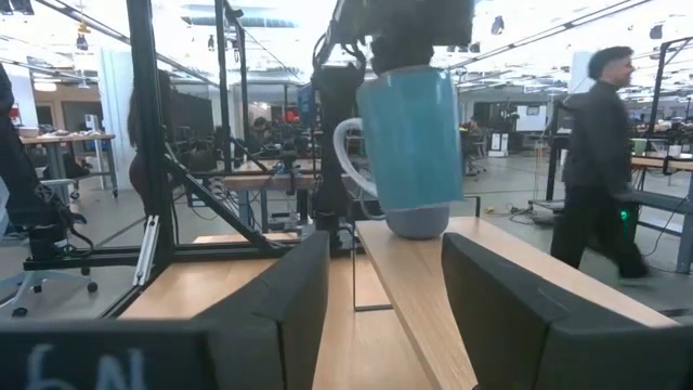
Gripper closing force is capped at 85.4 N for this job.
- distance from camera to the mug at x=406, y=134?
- About 31.4 cm
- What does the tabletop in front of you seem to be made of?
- Light-colored wood
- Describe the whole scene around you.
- Your dark gripper fingers are in the foreground, facing a wooden work surface where another robot arm holds a blue mug, with a grayish rounded object just below it. Behind that is a bright, open room with black metal frames, desks and equipment. A person in dark clothes is walking on the right.
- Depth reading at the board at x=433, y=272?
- About 35.3 cm
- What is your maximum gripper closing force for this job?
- 85.4 N
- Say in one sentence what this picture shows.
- A blue mug with a white handle is held up by a robot arm above a wooden surface in a large, busy workshop, with a person walking by on the right.
